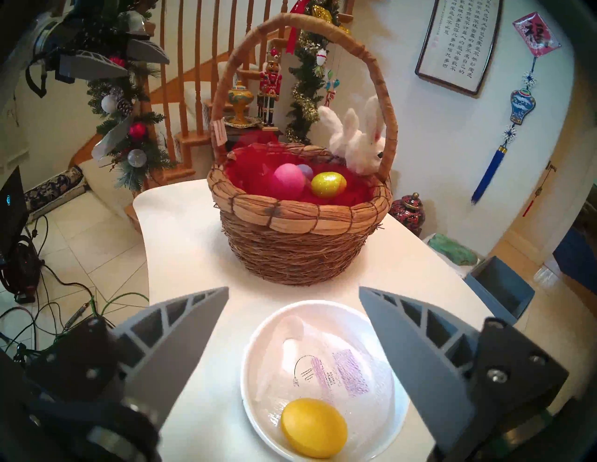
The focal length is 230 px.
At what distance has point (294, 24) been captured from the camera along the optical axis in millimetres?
191

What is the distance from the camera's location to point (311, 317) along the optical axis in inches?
8.78

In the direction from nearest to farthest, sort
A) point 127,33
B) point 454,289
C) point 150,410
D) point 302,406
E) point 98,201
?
point 150,410 → point 302,406 → point 127,33 → point 454,289 → point 98,201

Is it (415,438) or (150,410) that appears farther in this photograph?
(415,438)

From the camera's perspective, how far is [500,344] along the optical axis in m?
0.049

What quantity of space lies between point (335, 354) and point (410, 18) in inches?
61.17

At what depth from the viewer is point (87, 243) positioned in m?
1.244

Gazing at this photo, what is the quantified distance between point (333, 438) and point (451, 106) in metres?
1.484

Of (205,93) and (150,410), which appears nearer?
(150,410)

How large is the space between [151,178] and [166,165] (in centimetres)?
22.7

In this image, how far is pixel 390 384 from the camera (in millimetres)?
179

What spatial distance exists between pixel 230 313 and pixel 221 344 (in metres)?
0.037

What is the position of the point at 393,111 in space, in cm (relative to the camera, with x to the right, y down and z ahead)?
(11.2, -13.4, 24.3)

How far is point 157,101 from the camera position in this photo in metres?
1.131

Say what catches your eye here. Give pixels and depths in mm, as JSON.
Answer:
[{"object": "white bowl", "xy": [259, 329], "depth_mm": 191}, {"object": "desk", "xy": [180, 244], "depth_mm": 330}]

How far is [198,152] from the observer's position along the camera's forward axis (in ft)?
4.420

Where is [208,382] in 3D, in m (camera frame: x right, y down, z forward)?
(-0.080, 0.144, 0.194)

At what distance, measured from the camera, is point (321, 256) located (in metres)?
0.260
